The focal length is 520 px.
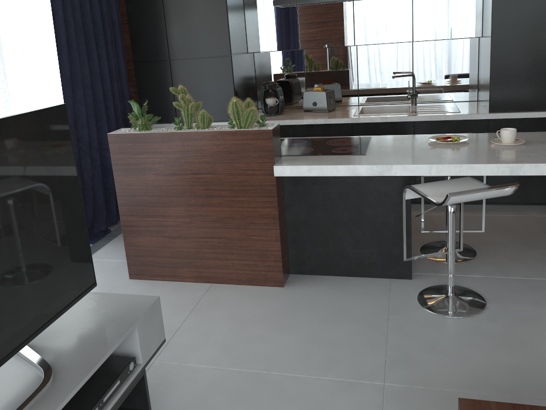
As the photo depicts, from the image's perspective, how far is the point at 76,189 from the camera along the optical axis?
1.87 m

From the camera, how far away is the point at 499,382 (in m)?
2.23

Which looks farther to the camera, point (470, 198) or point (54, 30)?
point (54, 30)

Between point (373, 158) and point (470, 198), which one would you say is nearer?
point (470, 198)

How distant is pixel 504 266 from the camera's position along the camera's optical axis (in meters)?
3.20

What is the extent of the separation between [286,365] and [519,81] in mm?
2817

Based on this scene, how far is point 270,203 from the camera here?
3.00 m

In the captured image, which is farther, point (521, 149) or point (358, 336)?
point (521, 149)

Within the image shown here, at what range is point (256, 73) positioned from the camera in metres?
4.98

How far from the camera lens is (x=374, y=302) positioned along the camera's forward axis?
291cm

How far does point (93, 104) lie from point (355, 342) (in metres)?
2.77

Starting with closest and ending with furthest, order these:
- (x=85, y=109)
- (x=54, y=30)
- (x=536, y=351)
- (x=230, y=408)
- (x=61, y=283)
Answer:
(x=61, y=283), (x=230, y=408), (x=536, y=351), (x=54, y=30), (x=85, y=109)

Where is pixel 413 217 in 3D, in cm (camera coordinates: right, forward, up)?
(110, 408, -10)

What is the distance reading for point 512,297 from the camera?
2859 millimetres

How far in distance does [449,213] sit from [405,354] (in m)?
0.76

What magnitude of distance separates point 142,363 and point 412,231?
242cm

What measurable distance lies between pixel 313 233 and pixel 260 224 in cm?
35

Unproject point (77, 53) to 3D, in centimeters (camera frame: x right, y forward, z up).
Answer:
(-148, 382, 114)

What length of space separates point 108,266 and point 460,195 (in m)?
2.41

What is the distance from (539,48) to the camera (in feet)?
12.2

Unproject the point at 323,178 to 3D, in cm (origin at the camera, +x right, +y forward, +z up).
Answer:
(30, 305, 16)

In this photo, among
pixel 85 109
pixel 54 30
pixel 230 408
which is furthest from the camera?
pixel 85 109

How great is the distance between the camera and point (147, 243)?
10.8 ft
